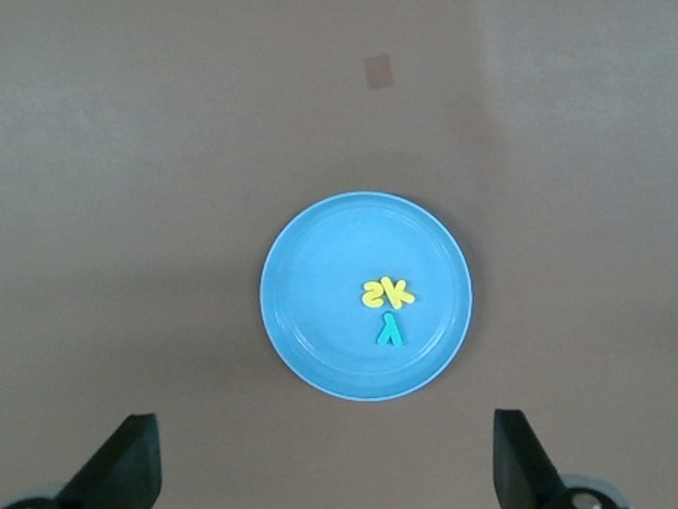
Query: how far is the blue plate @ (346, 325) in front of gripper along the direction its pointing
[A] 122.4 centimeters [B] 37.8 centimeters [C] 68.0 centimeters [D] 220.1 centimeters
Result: B
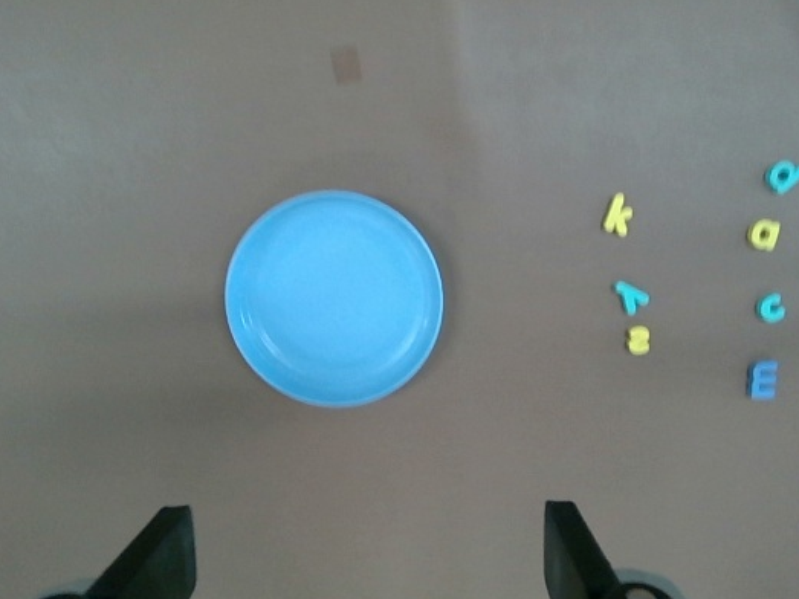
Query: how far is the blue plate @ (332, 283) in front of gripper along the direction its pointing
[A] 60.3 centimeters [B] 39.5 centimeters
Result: B
